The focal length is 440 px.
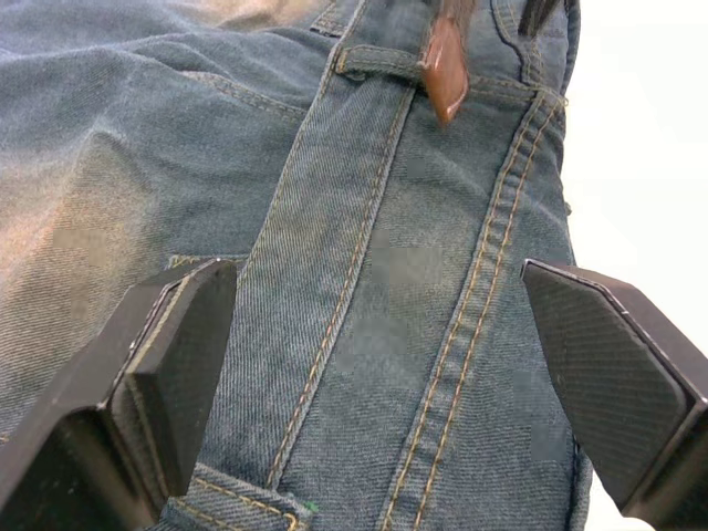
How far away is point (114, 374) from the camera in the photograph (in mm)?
57

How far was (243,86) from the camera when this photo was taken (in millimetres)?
219

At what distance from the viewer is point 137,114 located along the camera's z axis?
0.201 meters

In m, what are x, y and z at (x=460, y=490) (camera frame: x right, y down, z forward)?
(0.035, 0.074, 0.142)

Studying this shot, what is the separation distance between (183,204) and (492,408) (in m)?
0.150

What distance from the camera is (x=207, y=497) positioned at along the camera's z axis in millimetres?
132

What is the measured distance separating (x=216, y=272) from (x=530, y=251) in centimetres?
15.2

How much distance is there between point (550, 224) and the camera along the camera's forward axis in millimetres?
204

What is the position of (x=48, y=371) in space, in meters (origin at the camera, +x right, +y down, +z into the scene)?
(-0.104, 0.036, 0.148)

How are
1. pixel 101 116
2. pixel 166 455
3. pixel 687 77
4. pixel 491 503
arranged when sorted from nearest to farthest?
pixel 166 455 → pixel 491 503 → pixel 101 116 → pixel 687 77

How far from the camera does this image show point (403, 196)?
198 millimetres

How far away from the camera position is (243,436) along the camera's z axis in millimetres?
145

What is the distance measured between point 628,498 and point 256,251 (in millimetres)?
147

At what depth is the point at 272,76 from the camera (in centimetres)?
22.4

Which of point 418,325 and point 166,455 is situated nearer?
point 166,455

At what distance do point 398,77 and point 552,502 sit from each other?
19.2 centimetres

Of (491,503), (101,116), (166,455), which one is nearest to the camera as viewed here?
(166,455)

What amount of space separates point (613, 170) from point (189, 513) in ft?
0.847

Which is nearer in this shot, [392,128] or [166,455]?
[166,455]

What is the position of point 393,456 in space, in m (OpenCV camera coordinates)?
(0.014, 0.065, 0.147)

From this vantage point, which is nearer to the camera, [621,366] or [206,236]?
[621,366]

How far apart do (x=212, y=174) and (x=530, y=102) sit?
0.165 m

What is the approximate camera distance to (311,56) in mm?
235
